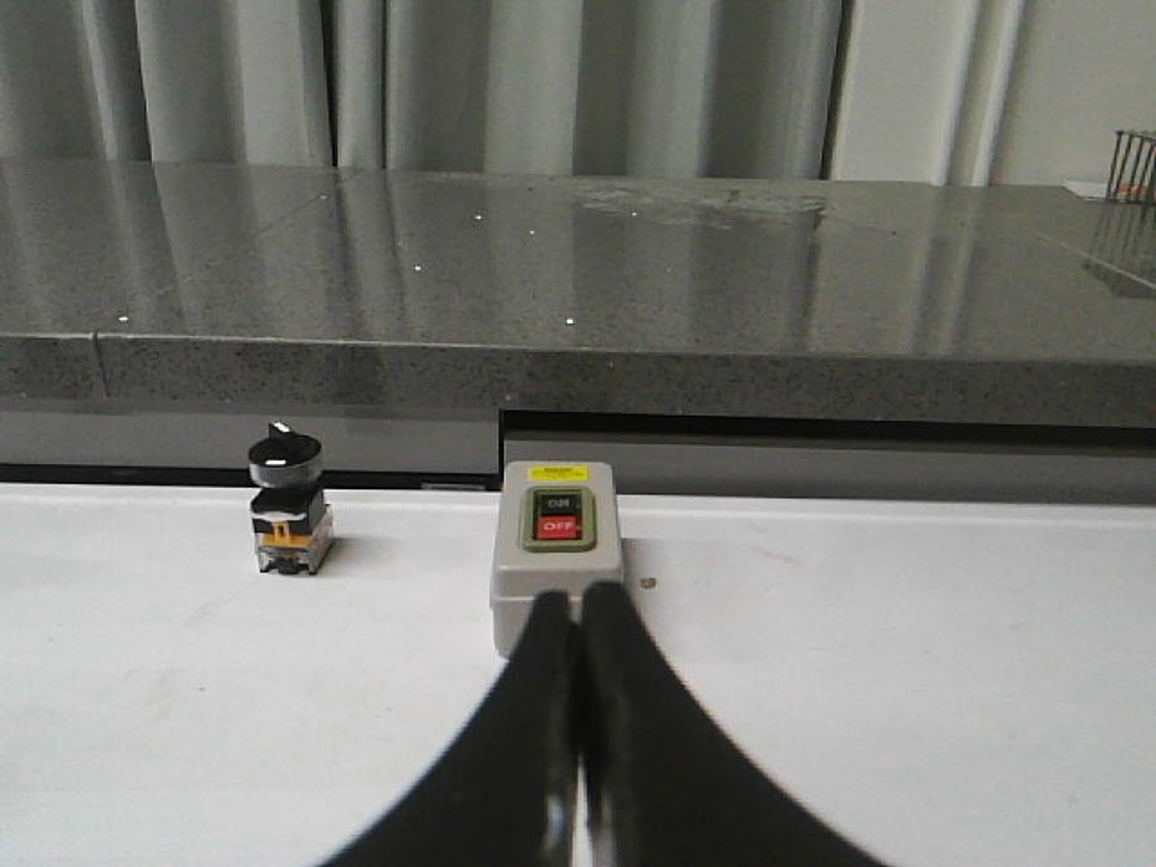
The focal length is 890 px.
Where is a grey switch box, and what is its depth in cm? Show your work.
Position in the image: (560, 542)
Edges: (494, 558), (622, 558)
Apparent span = 622 - 494 = 128 px
Actual span ≈ 5.6 cm
Depth = focal length · actual span / apparent span = 890 · 5.6 / 128 = 38.9 cm
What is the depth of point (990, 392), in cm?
49.9
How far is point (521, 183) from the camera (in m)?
1.014
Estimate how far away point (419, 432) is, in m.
0.531
